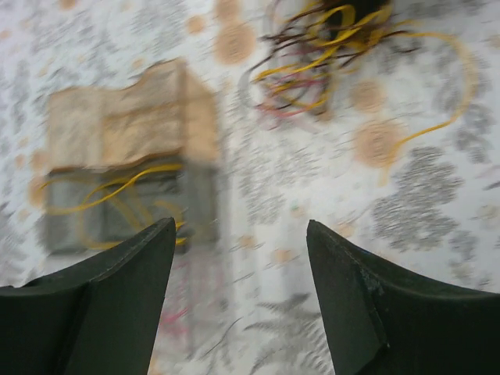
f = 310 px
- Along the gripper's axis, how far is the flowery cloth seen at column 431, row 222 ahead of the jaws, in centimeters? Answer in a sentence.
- Along the tool axis, the flowery cloth seen at column 431, row 222 sits beyond the tool tip by 5.1 centimeters.
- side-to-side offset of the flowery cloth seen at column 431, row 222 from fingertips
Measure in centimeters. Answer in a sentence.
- To line the gripper up with the flowery cloth seen at column 431, row 222, it needs to move 14.7 centimeters right.
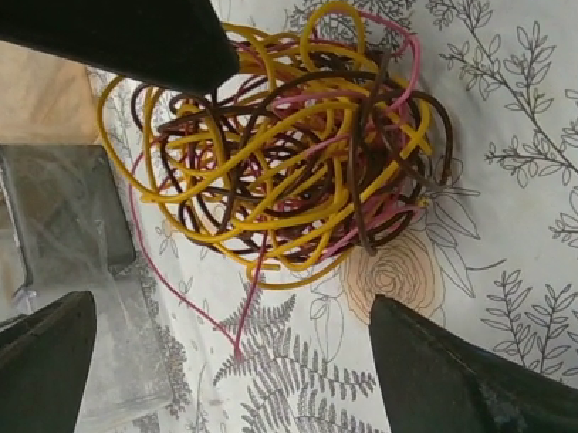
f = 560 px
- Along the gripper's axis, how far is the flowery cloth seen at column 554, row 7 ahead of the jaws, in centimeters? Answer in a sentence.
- Along the tool axis, the flowery cloth seen at column 554, row 7 sits beyond the tool tip by 5.0 centimeters.
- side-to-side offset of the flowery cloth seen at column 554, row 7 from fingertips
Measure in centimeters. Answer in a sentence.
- To line the gripper up with the flowery cloth seen at column 554, row 7, it needs to move 7.9 centimeters right.
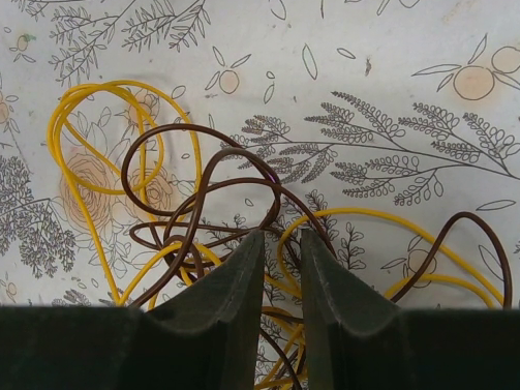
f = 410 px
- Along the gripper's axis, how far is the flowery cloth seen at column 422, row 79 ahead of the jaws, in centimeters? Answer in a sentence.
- Along the tool axis, the flowery cloth seen at column 422, row 79 sits beyond the tool tip by 3.0 centimeters.
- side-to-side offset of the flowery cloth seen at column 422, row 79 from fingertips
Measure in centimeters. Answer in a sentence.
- To line the gripper up with the flowery cloth seen at column 422, row 79, it needs to move 4.6 centimeters right.
